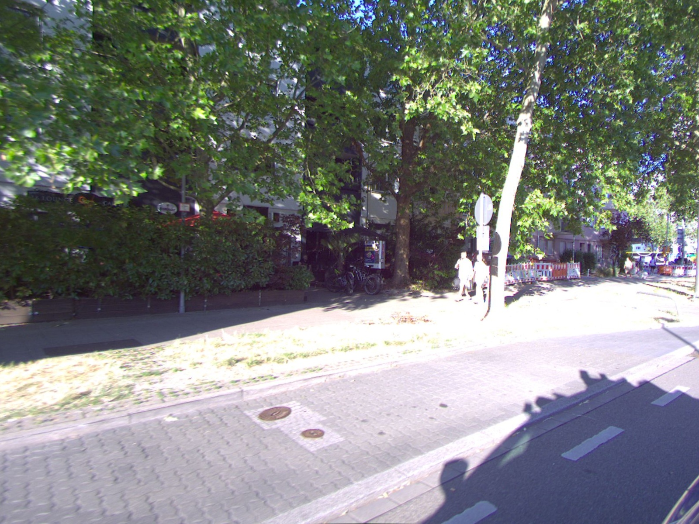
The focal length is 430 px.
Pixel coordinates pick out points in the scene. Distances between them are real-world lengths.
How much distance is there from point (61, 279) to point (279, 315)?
452 centimetres

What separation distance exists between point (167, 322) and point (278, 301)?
12.2 feet

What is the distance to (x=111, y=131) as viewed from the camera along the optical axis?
5.72m

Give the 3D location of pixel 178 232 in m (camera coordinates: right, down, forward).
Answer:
(-3.89, -0.64, 10.06)

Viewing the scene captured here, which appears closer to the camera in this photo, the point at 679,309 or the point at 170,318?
the point at 170,318

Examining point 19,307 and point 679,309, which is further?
point 679,309

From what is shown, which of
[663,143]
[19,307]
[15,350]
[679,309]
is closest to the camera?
[15,350]

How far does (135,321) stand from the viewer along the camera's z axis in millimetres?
9200

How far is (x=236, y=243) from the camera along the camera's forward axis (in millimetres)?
10881

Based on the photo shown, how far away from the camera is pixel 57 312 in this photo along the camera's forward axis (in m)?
9.12

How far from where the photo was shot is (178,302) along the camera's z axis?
35.1ft

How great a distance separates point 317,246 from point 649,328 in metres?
15.0

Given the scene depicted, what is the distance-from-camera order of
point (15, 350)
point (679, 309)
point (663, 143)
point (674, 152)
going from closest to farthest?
point (15, 350) → point (679, 309) → point (663, 143) → point (674, 152)

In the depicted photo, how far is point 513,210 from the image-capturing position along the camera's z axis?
12.1m

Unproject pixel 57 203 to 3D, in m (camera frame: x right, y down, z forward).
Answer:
(-5.73, -1.10, 8.74)

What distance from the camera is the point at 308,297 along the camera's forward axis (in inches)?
570

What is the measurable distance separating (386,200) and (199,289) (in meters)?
14.8

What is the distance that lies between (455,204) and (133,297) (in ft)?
36.3

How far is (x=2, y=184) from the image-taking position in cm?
1397

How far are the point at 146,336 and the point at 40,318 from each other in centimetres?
288

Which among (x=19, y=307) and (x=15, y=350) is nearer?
(x=15, y=350)

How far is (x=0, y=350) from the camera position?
6550mm

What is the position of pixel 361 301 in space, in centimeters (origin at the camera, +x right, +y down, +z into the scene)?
(39, 118, 1367)
